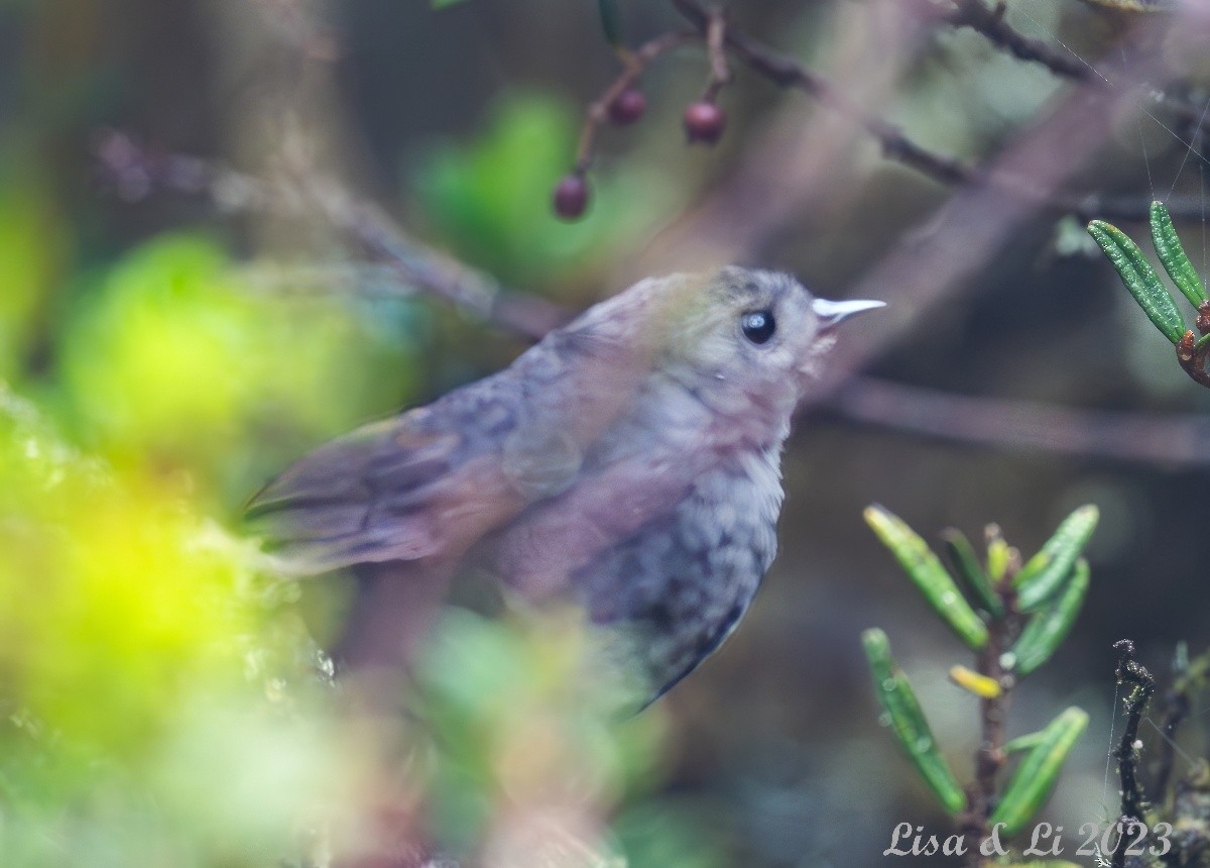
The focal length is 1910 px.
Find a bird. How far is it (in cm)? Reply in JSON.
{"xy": [577, 474], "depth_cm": 30.4}
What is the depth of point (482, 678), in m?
0.243
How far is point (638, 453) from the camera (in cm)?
30.9
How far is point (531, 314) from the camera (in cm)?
40.7
